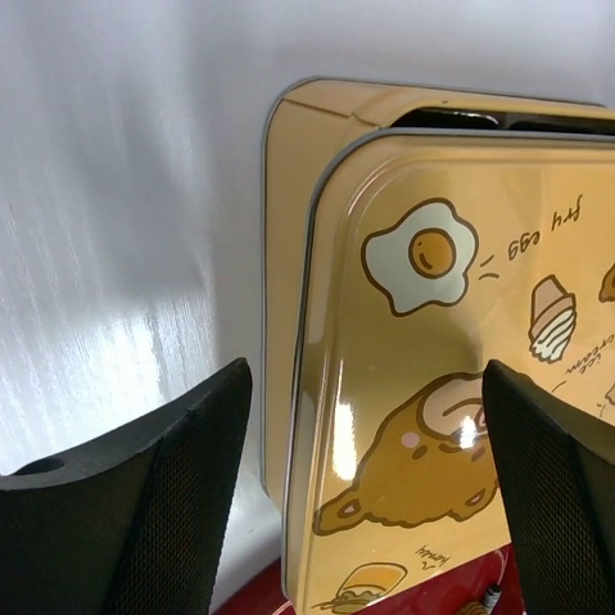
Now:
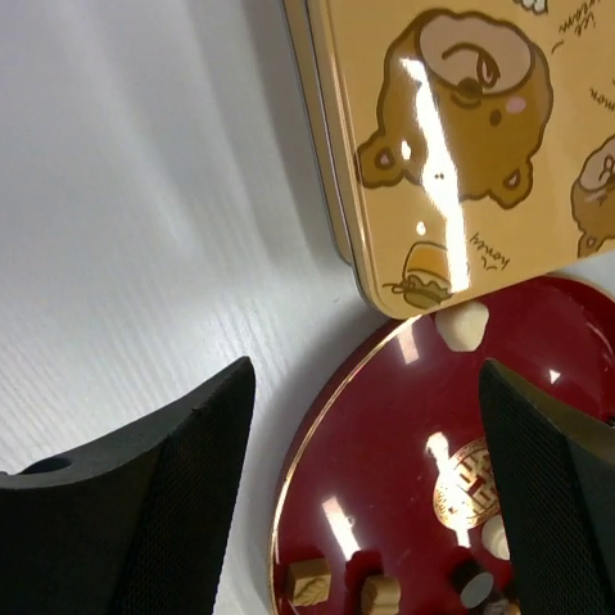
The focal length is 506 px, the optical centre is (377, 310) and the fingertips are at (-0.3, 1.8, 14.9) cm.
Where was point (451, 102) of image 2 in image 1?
[438, 450]
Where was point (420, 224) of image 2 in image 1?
[371, 551]
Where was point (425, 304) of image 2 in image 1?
[351, 610]
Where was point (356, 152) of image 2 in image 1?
[319, 509]
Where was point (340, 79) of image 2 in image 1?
[321, 452]
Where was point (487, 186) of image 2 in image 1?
[448, 508]
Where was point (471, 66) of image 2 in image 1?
[470, 417]
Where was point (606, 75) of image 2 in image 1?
[593, 400]
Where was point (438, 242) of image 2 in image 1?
[384, 560]
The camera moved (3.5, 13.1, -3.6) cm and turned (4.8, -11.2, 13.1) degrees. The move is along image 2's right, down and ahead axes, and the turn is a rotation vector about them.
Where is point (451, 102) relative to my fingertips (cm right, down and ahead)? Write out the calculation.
In image 1: (438, 450)
Lens distortion: small
Corrected for the turn = (438, 450) rotated by (-4.8, 11.2, -13.1) degrees = (583, 474)
Parallax in y = 474 - 102 = 372 px
Pixels from centre = 474 - 310 = 164 px
Depth = (focal length * move down - pixels from centre * move ahead) / parallax = (506 * 13.1 - 164 * (-3.6)) / 372 = (6628.6 - (-590.4)) / 372 = 7219 / 372 = 19.4 cm
Right of the camera = (x - centre x) * depth / focal length = (451 - 377) * 19.4 / 506 = 2.8 cm
Down from the camera = (y - centre y) * depth / focal length = (102 - 310) * 19.4 / 506 = -8.0 cm
Offset = (right, down, depth) - fingertips = (2.8, -8.0, 19.4) - (-0.3, 1.8, 14.9) = (3.1, -9.8, 4.5) cm
Would closing now pinch that exact spot? no
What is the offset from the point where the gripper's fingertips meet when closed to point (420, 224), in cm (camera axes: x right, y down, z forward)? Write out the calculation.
In image 1: (371, 551)
Lens distortion: small
Corrected for the turn = (371, 551) rotated by (-4.8, 11.2, -13.1) degrees = (537, 596)
Parallax in y = 596 - 224 = 372 px
Pixels from centre = 596 - 310 = 286 px
Depth = (focal length * move down - pixels from centre * move ahead) / parallax = (506 * 13.1 - 286 * (-3.6)) / 372 = (6628.6 - (-1029.6)) / 372 = 7658.2 / 372 = 20.6 cm
Right of the camera = (x - centre x) * depth / focal length = (420 - 377) * 20.6 / 506 = 1.8 cm
Down from the camera = (y - centre y) * depth / focal length = (224 - 310) * 20.6 / 506 = -3.5 cm
Offset = (right, down, depth) - fingertips = (1.8, -3.5, 20.6) - (-0.3, 1.8, 14.9) = (2.1, -5.3, 5.7) cm
Would closing now pinch that exact spot? no
